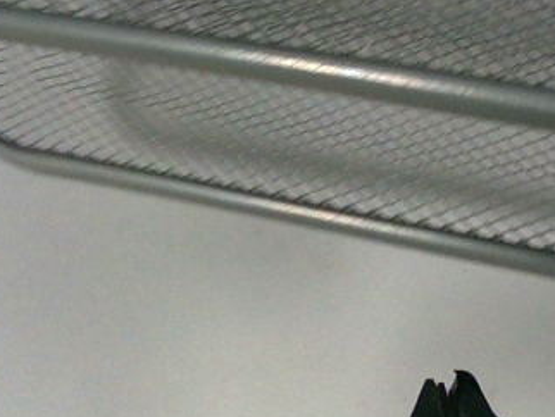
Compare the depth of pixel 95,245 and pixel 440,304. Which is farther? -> pixel 95,245
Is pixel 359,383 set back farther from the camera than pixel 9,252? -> no
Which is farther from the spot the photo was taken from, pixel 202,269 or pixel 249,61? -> pixel 202,269
